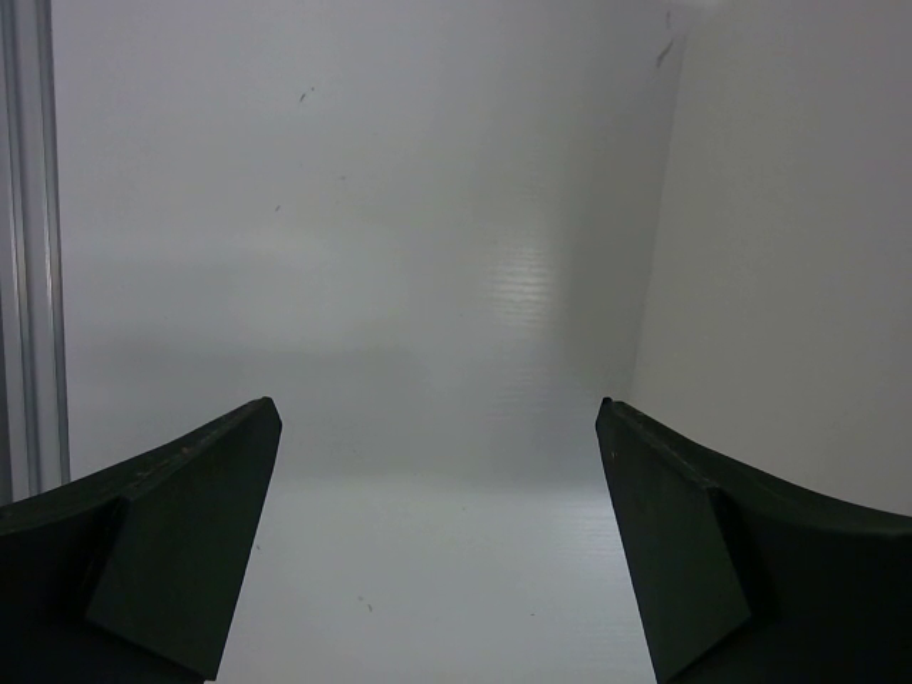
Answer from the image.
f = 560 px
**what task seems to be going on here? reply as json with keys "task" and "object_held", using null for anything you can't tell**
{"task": null, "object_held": null}

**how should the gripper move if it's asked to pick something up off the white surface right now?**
hold still, there's nothing there to grab

**What lateral correction lines the TCP up with the spot at (x=32, y=241), in mm?**
238 mm to the left

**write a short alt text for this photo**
two dark gripper fingers hang open over a bare, pale, slightly scuffed surface.

